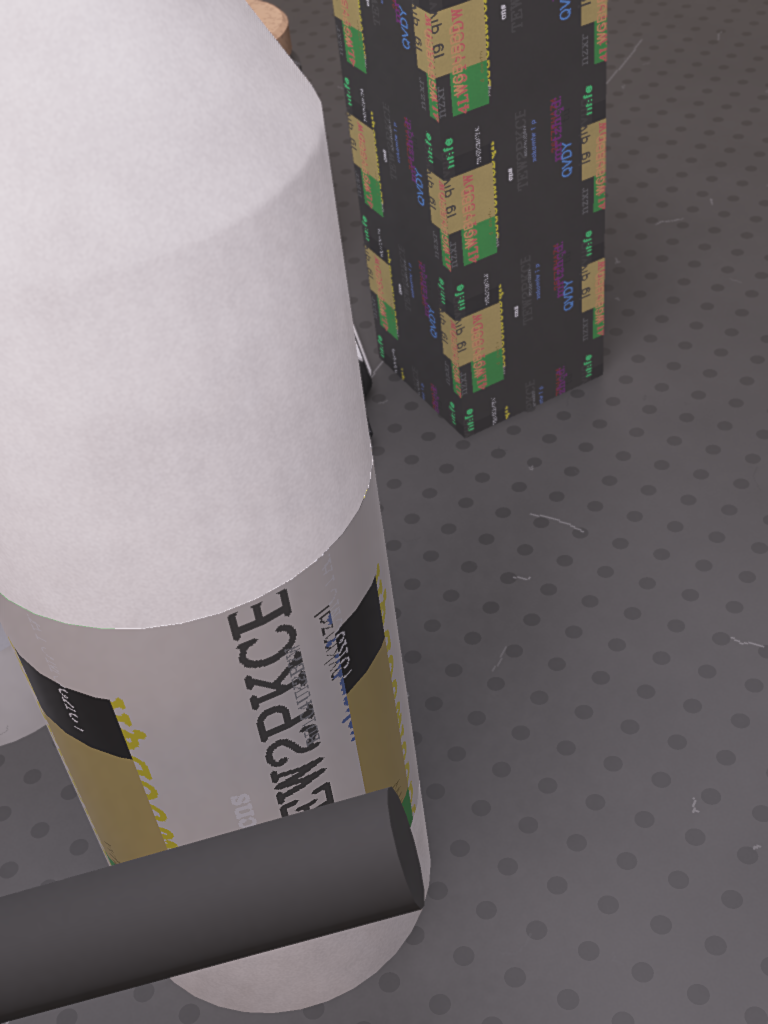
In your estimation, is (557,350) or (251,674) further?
(557,350)

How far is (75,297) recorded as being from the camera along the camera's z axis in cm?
20.0

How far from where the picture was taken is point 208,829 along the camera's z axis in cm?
29.6

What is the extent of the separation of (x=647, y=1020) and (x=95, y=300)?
24.5cm

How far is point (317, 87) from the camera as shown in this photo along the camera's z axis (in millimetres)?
776

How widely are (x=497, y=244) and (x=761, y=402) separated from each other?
0.13m

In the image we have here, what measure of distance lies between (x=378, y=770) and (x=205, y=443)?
11.9 centimetres

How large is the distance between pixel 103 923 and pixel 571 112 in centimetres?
33.2

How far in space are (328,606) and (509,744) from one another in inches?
6.35

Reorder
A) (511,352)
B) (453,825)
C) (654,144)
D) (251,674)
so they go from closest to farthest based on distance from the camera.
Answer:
(251,674) → (453,825) → (511,352) → (654,144)

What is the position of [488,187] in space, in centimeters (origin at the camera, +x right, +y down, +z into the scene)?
(3.6, -11.3, 45.7)

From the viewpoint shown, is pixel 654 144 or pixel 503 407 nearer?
pixel 503 407

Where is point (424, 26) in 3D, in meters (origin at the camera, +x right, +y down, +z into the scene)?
(0.013, -0.153, 0.413)

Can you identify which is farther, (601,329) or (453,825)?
(601,329)

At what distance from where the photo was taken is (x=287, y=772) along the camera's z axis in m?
0.29

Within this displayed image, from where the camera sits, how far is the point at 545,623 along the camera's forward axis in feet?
1.47

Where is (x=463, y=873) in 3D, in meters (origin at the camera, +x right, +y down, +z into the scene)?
(0.023, 0.105, 0.380)

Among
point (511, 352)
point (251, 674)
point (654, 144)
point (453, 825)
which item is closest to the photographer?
point (251, 674)

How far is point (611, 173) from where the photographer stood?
666 mm

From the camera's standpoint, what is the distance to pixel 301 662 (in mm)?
271

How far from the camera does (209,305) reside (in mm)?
210

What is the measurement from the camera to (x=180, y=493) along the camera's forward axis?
230 millimetres

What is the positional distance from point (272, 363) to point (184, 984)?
0.21 metres
